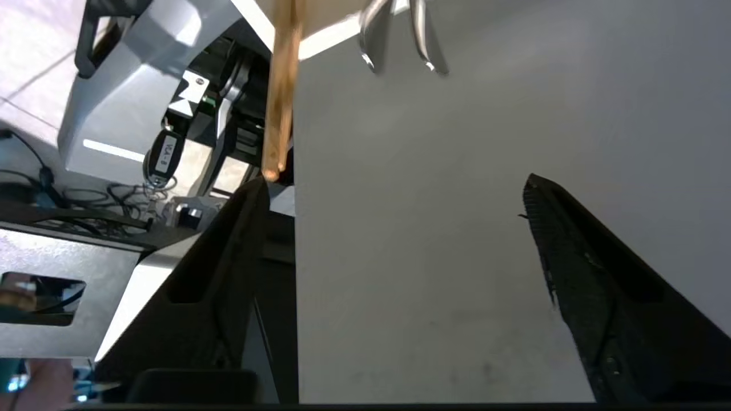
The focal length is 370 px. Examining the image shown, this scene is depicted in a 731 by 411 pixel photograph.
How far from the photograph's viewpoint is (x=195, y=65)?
1.886 ft

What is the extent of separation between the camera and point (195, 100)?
0.64 m

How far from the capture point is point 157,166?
14.62 inches

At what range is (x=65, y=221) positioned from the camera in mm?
305

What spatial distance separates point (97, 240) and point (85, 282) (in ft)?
0.14

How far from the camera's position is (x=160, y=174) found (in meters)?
0.37

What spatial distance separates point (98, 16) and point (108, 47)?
43 mm

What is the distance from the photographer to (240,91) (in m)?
0.62

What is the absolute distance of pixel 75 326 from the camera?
0.33 meters

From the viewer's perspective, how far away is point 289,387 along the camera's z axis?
0.31 meters

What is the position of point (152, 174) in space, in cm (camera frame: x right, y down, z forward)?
(-21.2, -3.4, 37.0)

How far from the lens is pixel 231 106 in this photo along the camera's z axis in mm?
649

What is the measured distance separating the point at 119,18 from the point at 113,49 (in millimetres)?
45

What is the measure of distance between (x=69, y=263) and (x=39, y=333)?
82 millimetres

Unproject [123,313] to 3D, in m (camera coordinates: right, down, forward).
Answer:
(-0.223, 0.097, 0.340)

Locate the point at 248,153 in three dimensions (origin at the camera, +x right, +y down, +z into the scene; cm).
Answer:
(-22.4, -10.6, 71.9)
